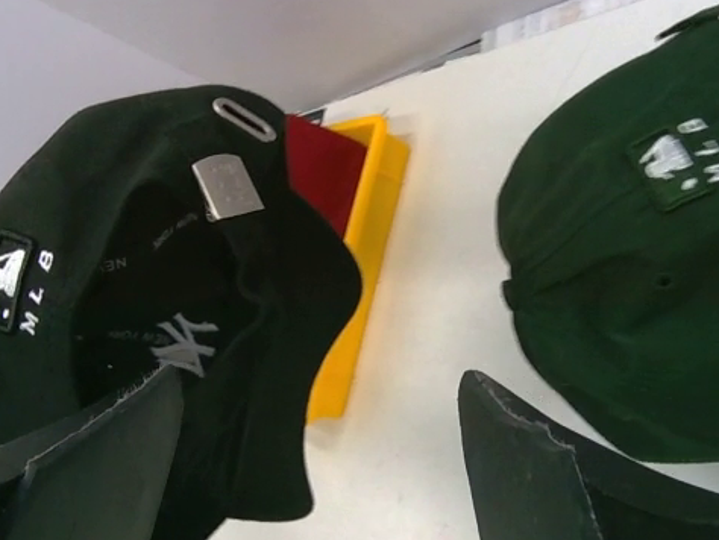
**Question:** How far from the camera would you say the spot at pixel [671, 40] is?
**Answer:** ~253 mm.

**Question:** Range to the spot at pixel [659, 357]?
**Answer:** ~209 mm.

**Question:** Tell me how far into the scene the spot at pixel [47, 305] sits, measured from the camera.
**Answer:** ~192 mm.

**Question:** the depth at the spot at pixel [360, 179]?
**Answer:** ~751 mm.

